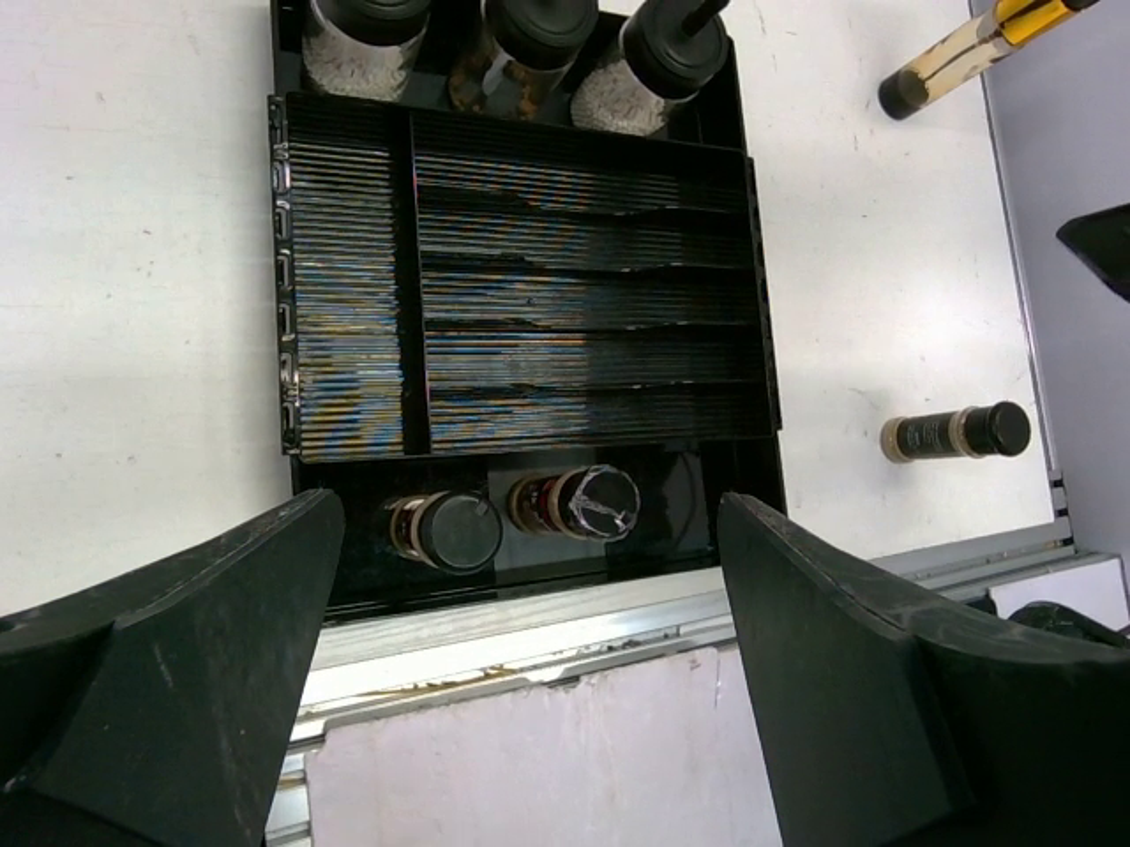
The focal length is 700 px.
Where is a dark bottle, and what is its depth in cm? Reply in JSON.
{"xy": [979, 431], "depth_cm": 51.1}
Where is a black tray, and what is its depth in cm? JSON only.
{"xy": [516, 299], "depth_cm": 47.1}
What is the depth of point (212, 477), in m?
0.396
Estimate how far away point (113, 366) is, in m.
0.384
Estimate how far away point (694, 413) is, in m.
0.511
